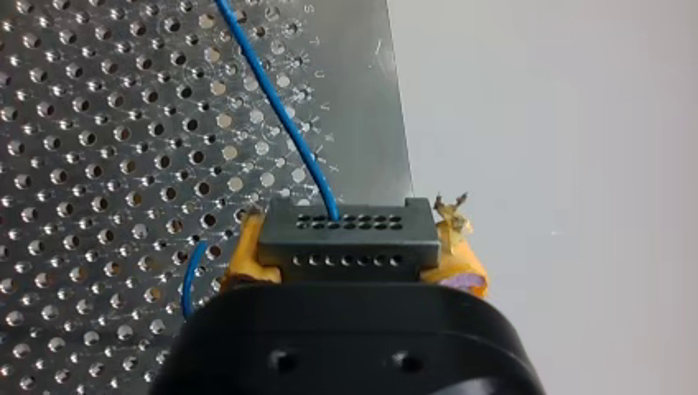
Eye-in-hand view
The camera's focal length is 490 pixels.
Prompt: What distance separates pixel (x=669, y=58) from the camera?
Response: 0.36 metres

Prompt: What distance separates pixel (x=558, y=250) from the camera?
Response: 0.36 metres

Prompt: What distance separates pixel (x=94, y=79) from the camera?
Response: 0.30 metres

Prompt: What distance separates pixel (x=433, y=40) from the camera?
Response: 0.34 metres

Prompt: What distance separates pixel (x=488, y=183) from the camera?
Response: 0.35 metres

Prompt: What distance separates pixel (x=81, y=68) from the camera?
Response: 0.30 metres

